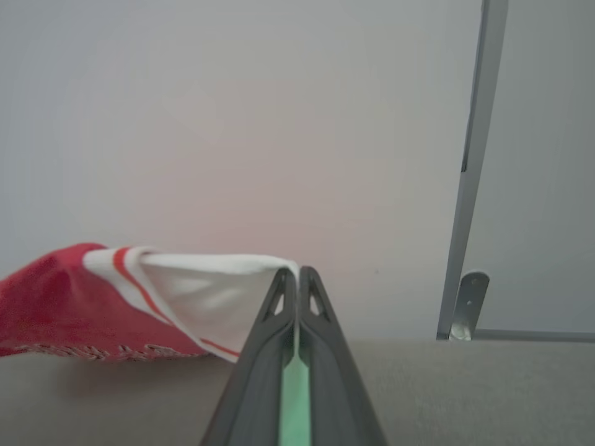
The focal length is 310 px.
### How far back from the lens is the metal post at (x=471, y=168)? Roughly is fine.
about 0.39 meters

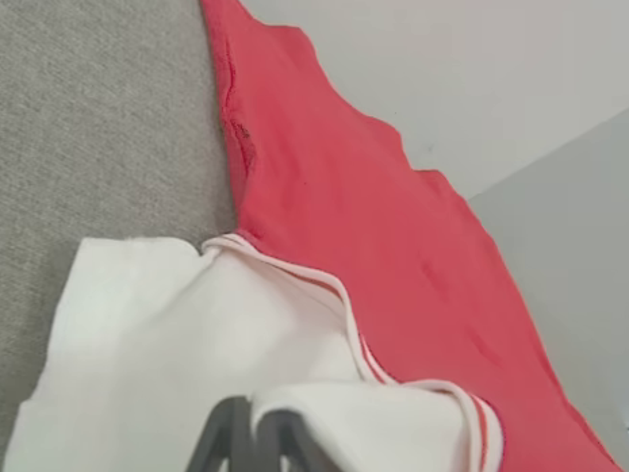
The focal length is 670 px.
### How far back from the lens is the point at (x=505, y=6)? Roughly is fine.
about 0.64 meters

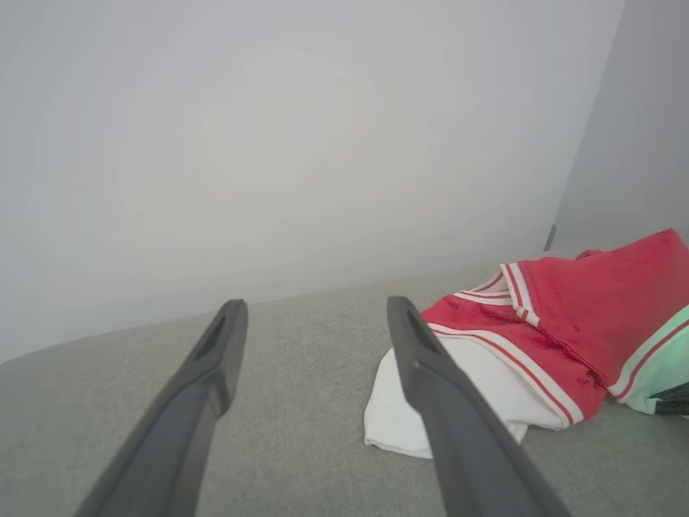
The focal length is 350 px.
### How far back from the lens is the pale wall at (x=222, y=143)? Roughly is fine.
about 0.46 meters

